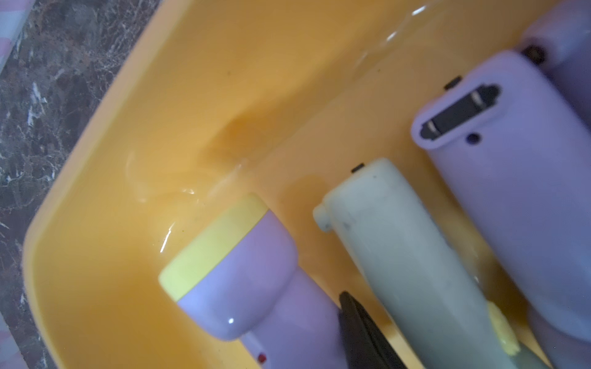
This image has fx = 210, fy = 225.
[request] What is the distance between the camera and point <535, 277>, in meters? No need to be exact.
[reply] 0.07m
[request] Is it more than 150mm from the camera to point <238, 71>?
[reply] no
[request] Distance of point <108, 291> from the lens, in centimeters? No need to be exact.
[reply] 11cm
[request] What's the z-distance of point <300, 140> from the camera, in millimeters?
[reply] 102mm
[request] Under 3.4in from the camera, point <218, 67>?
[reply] yes
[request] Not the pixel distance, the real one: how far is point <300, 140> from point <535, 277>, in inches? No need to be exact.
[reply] 4in
